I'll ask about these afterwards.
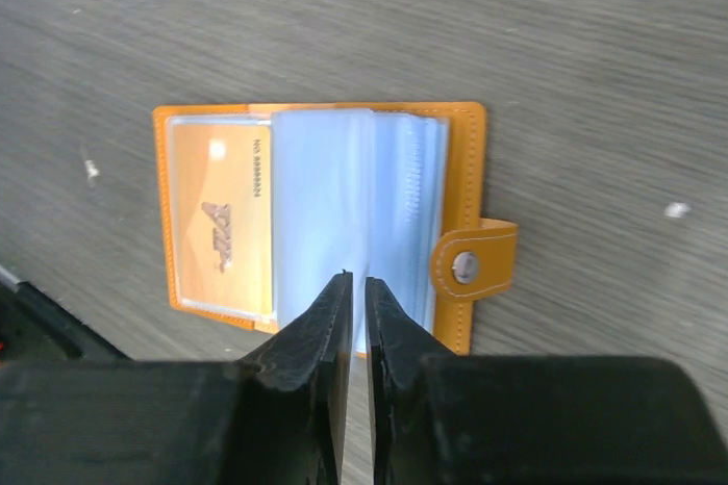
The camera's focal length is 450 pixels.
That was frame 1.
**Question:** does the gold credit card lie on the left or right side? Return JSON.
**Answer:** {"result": "left"}

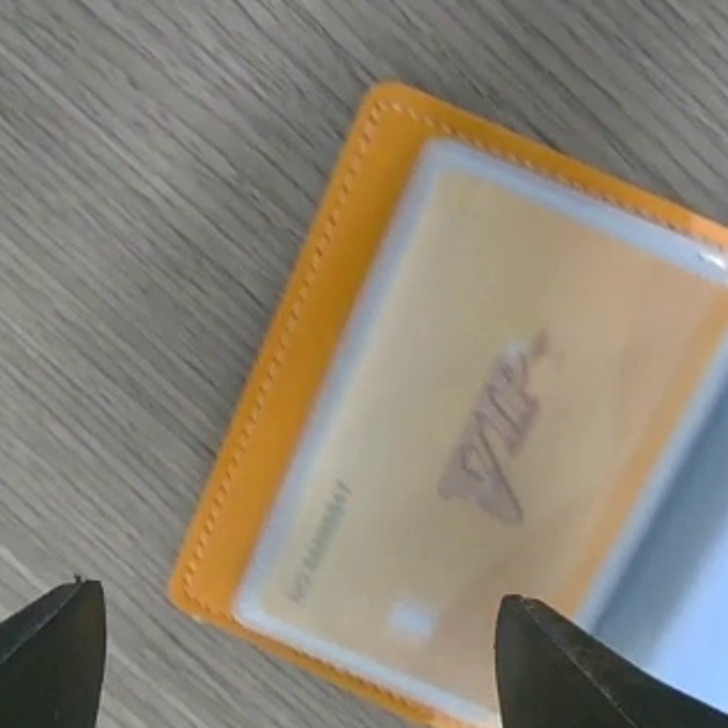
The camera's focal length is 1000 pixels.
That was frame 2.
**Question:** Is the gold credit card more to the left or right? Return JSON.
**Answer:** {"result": "right"}

